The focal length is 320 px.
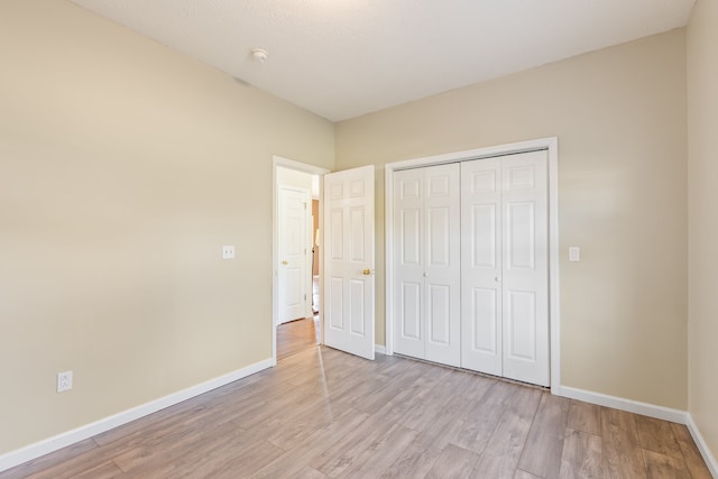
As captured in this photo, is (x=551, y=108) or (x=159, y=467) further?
(x=551, y=108)

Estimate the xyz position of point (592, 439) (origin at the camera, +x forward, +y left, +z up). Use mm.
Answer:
(2068, -1511, -1290)

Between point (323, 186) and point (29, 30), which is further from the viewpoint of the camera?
point (323, 186)

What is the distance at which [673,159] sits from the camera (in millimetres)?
2244

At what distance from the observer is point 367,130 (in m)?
3.81

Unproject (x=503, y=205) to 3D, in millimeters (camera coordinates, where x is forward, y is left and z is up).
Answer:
(2914, -1312, 306)

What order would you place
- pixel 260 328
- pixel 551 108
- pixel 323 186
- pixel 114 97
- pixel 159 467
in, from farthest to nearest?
pixel 323 186 → pixel 260 328 → pixel 551 108 → pixel 114 97 → pixel 159 467

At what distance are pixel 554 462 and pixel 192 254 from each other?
289cm

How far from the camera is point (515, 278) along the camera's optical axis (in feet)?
9.41

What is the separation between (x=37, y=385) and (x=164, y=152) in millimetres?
1701

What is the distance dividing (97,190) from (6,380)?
3.94 feet

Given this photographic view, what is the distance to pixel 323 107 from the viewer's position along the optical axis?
3613 millimetres

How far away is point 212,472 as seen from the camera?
179cm

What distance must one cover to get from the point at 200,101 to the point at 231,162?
1.77 feet

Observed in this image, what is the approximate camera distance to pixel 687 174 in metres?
2.20

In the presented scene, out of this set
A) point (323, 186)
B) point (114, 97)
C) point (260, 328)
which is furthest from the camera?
point (323, 186)

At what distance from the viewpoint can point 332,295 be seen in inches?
151

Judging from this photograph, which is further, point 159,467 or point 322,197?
point 322,197

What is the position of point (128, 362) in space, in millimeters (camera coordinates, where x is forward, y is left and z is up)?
(2275, 1638, -877)

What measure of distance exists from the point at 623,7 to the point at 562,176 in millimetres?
1127

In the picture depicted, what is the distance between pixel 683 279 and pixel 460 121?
2117mm

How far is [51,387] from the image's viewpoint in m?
1.96

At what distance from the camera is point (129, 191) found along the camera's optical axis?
2287 millimetres
